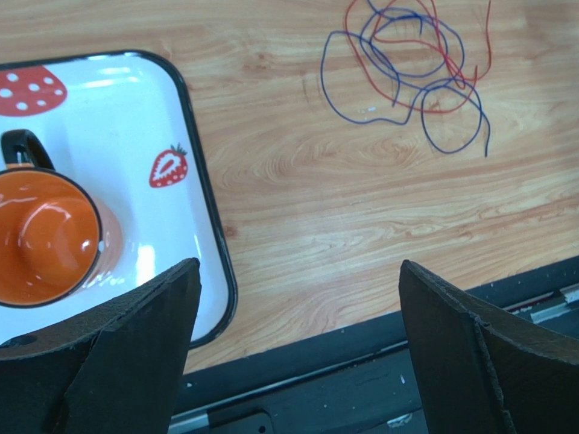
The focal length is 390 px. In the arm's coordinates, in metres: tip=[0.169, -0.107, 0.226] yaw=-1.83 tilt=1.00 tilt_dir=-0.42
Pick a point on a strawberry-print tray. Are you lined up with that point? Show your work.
Strawberry-print tray: pixel (209, 226)
Going straight down, the gripper lands at: (241, 265)
Gap right in the picture ≈ -0.031 m
Gap up in the picture ≈ 0.034 m
Picture right, in the arm's axes = (cos(yaw), sin(yaw)) = (cos(-1.83), sin(-1.83)) = (-0.256, -0.967)
Picture up, in the arm's axes = (-sin(yaw), cos(yaw)) = (0.967, -0.256)
Move = gap right × picture right + gap up × picture up = -0.031 × (-0.256, -0.967) + 0.034 × (0.967, -0.256) = (0.041, 0.021) m
New position = tip + move = (0.169, -0.107) + (0.041, 0.021) = (0.210, -0.086) m
Distance to move = √(0.041² + 0.021²) = 0.046 m
Lined up (within 0.02 m)? 0.046 ≥ 0.02, so no
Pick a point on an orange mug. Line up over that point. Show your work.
Orange mug: pixel (23, 235)
Going straight down, the gripper lands at: (241, 265)
Gap right in the picture ≈ -0.176 m
Gap up in the picture ≈ 0.023 m
Picture right, in the arm's axes = (cos(yaw), sin(yaw)) = (cos(-1.83), sin(-1.83)) = (-0.256, -0.967)
Picture up, in the arm's axes = (-sin(yaw), cos(yaw)) = (0.967, -0.256)
Move = gap right × picture right + gap up × picture up = -0.176 × (-0.256, -0.967) + 0.023 × (0.967, -0.256) = (0.067, 0.164) m
New position = tip + move = (0.169, -0.107) + (0.067, 0.164) = (0.236, 0.057) m
Distance to move = √(0.067² + 0.164²) = 0.177 m
Lined up before moving (within 0.02 m)? 0.177 ≥ 0.02, so no
